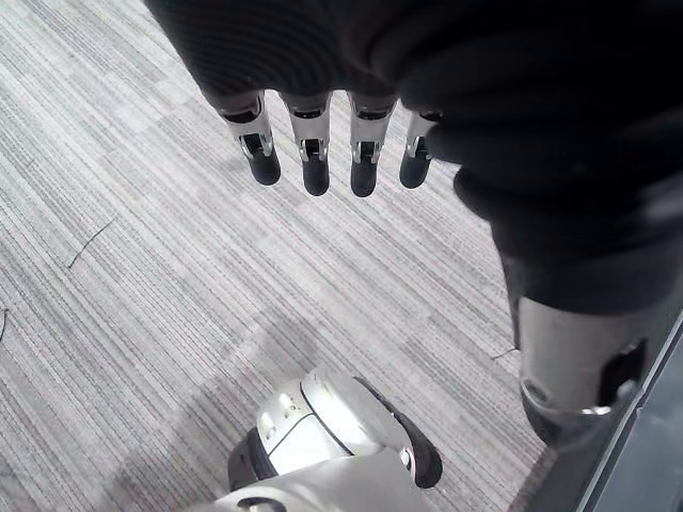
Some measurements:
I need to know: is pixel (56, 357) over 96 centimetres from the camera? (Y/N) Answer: N.
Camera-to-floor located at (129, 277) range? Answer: 52.6 centimetres.
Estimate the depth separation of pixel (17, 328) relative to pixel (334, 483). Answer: 27.8 centimetres.
